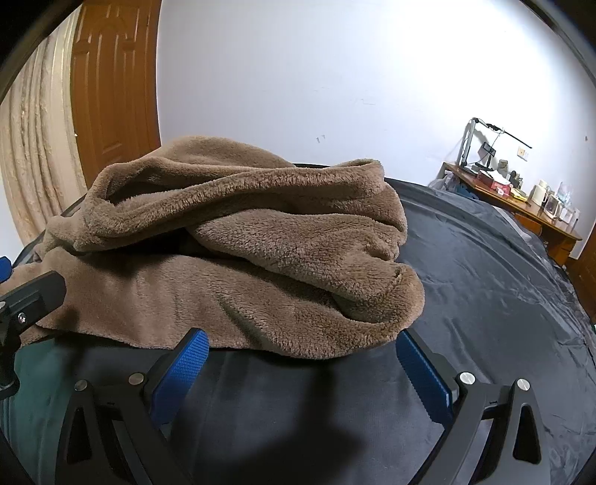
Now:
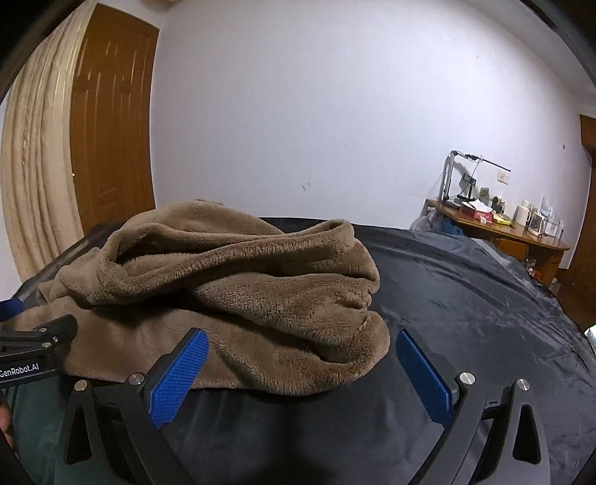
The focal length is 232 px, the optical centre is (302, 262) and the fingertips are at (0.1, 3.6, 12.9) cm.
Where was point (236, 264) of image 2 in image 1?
[247, 199]
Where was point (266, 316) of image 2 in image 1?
[282, 260]
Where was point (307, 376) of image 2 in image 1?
[329, 337]
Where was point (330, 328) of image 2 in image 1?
[360, 279]
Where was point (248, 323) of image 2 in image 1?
[258, 270]
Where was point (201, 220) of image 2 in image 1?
[207, 155]
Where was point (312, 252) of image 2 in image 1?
[338, 189]
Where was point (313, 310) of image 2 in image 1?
[341, 255]
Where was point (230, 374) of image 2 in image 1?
[235, 330]
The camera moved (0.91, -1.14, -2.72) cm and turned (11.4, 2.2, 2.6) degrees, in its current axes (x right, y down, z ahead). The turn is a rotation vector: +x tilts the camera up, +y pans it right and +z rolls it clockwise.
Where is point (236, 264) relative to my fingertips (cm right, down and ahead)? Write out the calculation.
Match in image 1: (247, 199)
Lens distortion: too large to triangulate
Estimated depth ≈ 14.9 cm
Right of the camera = (x - centre x) × depth / focal length = (236 - 302) × 14.9 / 232 = -4.2 cm
Down from the camera = (y - centre y) × depth / focal length = (264 - 262) × 14.9 / 232 = 0.1 cm
From the fingertips = (right, down, depth) - fingertips = (-4.2, 0.1, 14.9) - (0.1, 3.6, 12.9) = (-4.3, -3.5, 2.0) cm
If I closed now, would that point be between the fingertips? no
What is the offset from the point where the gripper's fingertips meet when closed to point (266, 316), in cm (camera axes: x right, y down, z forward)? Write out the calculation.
Match in image 1: (282, 260)
Lens distortion: small
Without the rotation = (282, 260) rotated by (-11.4, -2.2, -2.6) degrees = (273, 308)
Parallax in y = 308 - 316 = -8 px, too small to triangulate
Estimated depth ≈ 14.1 cm
Right of the camera = (x - centre x) × depth / focal length = (266 - 302) × 14.1 / 232 = -2.2 cm
Down from the camera = (y - centre y) × depth / focal length = (316 - 262) × 14.1 / 232 = 3.3 cm
From the fingertips = (right, down, depth) - fingertips = (-2.2, 3.3, 14.1) - (0.1, 3.6, 12.9) = (-2.3, -0.3, 1.2) cm
If I closed now, would that point be between the fingertips? maybe
